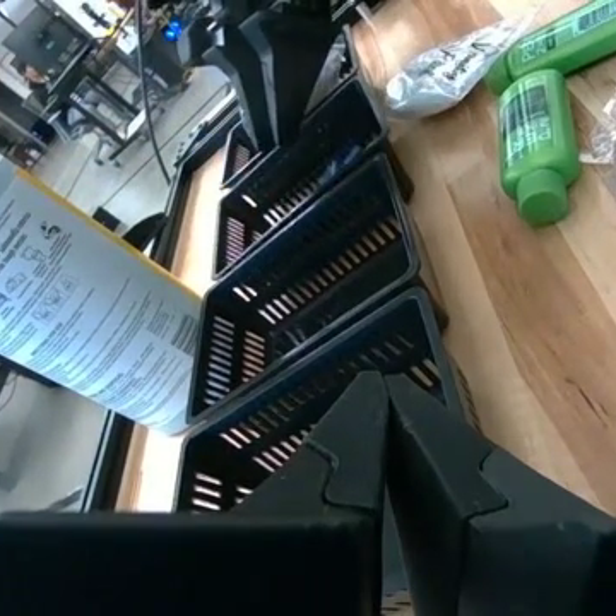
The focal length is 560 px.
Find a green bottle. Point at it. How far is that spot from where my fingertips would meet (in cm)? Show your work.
Where the fingertips would meet: pixel (386, 409), depth ≈ 11.0 cm
Green bottle: pixel (539, 146), depth ≈ 27.4 cm
Ahead = object depth − fingertip depth = 27.4 − 11.0 = 16.4 cm
Right of the fingertips ≈ 9.1 cm
Down from the fingertips ≈ -10.1 cm
Distance = √(ahead² + right² + down²) = √(16.4² + 9.1² + (-10.1)²) = 21.3 cm
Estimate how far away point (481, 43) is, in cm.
37.4
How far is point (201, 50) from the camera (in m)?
0.392
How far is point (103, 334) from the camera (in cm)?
34.9
